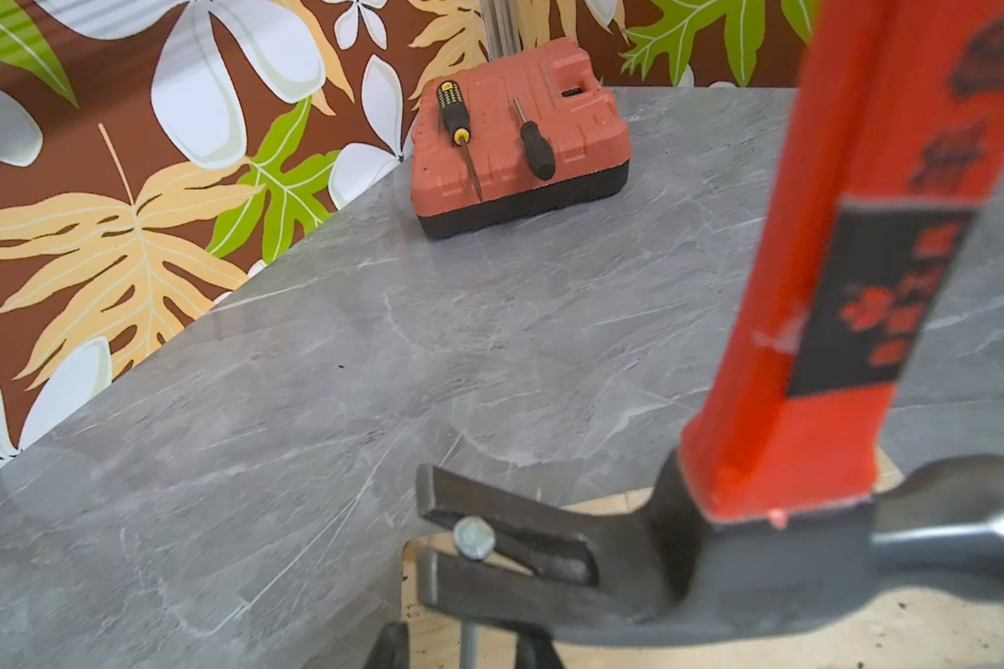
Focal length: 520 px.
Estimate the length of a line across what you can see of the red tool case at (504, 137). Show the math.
True span ≈ 18.2 cm
Edge pixels: (413, 160), (616, 109)
Span in the image = sqrt((616 - 413)^2 + (160 - 109)^2) = 209 px
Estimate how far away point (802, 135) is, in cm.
4.7
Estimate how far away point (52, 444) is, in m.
0.433
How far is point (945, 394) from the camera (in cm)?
25.4
